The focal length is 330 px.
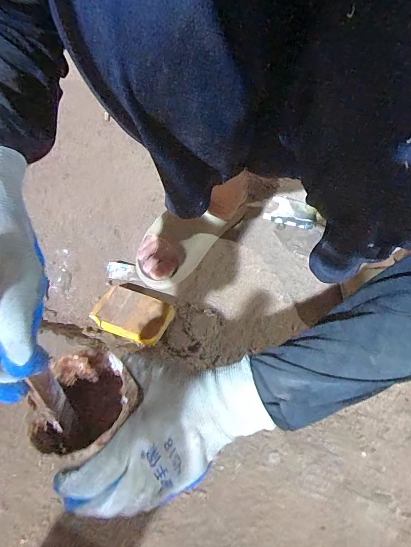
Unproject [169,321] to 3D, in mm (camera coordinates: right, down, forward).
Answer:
(-47, 63, 437)

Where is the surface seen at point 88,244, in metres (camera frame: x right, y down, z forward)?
(-0.186, -0.046, 0.528)

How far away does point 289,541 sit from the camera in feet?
0.944

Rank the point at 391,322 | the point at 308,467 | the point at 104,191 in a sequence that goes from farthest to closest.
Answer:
the point at 104,191, the point at 308,467, the point at 391,322

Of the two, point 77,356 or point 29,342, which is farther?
point 77,356

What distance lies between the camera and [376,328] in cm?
23.7

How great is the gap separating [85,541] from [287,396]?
0.693 feet

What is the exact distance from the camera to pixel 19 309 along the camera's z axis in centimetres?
17.8

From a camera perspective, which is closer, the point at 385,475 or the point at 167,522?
the point at 167,522

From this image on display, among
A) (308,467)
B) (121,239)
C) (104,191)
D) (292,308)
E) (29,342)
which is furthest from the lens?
(104,191)

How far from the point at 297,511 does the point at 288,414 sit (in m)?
0.127

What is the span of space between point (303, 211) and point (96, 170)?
391mm

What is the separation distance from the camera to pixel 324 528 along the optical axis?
0.296 m

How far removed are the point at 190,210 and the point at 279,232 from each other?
0.821 feet

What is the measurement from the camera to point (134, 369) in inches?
11.66

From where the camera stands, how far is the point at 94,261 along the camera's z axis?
0.509m

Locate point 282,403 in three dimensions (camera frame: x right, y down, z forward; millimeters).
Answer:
(56, 95, 243)

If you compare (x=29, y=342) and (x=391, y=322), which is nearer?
(x=29, y=342)

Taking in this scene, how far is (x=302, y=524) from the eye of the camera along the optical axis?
0.297 m

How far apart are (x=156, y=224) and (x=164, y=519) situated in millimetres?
361

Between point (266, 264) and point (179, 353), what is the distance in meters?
0.197

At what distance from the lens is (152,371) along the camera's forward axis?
287mm

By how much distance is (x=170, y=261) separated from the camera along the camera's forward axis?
473 mm
